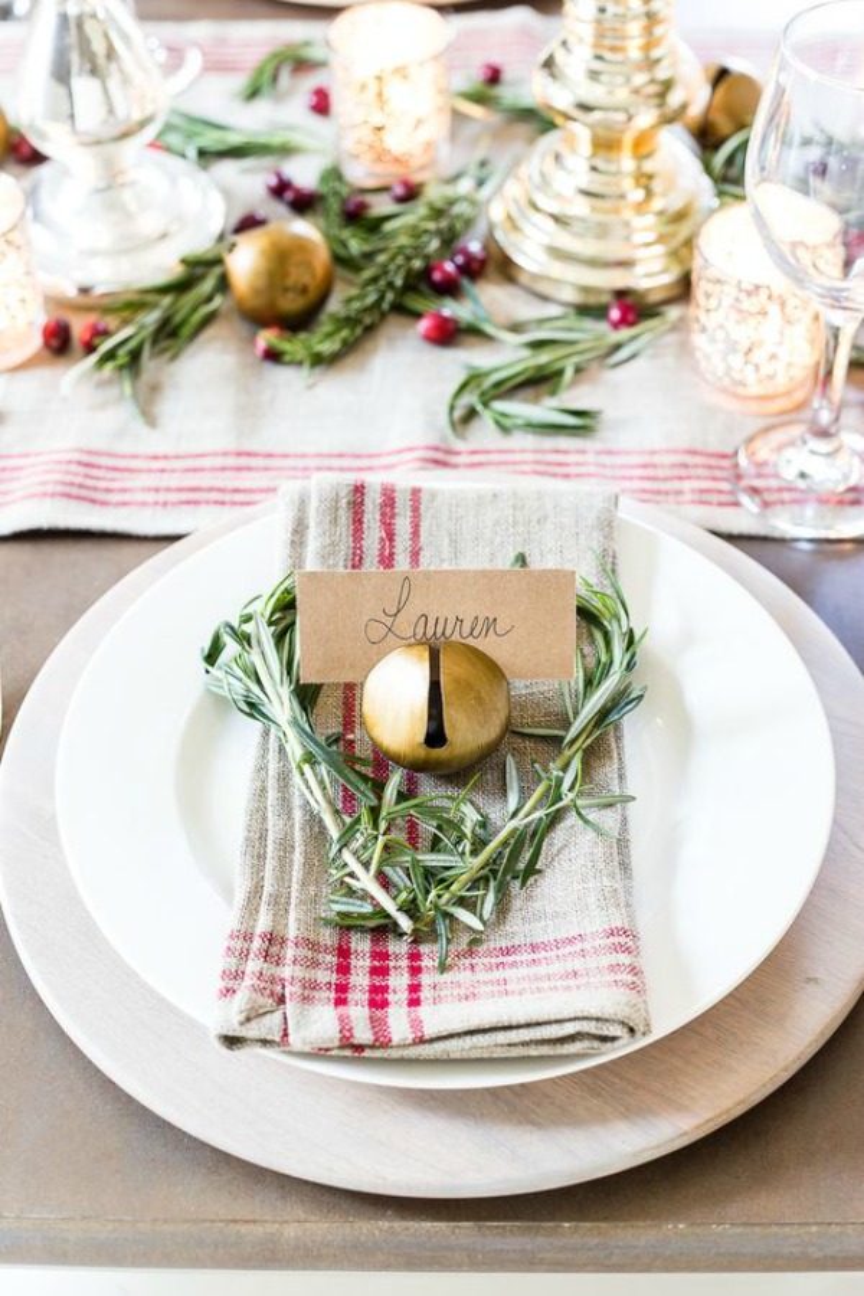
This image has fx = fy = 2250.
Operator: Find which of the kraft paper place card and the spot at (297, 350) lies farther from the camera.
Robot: spot at (297, 350)
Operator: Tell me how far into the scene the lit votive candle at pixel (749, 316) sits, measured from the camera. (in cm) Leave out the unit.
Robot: 100.2
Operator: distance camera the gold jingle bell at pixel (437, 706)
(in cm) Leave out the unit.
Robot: 74.4
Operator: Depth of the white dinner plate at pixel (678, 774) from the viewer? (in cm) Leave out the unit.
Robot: 77.4
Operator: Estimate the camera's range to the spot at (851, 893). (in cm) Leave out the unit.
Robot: 75.7
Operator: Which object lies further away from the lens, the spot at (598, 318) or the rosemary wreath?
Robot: spot at (598, 318)
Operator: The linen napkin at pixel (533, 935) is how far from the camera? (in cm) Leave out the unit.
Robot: 71.4
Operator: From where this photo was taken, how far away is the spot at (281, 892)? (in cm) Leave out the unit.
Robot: 72.3
